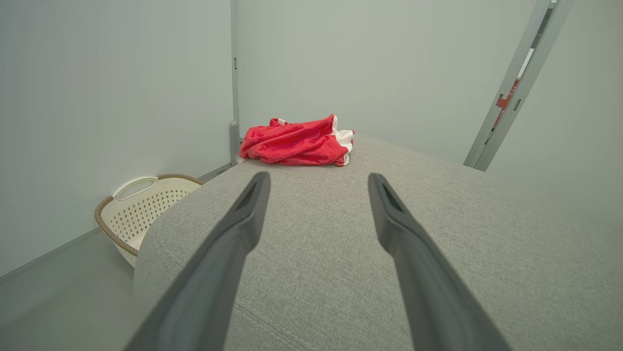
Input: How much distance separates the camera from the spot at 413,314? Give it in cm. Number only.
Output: 6.3
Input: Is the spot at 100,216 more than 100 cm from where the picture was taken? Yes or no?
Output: No
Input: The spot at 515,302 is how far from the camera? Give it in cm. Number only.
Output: 23.4
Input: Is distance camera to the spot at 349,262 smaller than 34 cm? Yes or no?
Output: Yes
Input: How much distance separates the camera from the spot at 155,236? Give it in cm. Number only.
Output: 29.9
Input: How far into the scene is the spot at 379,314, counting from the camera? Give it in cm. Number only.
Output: 22.3
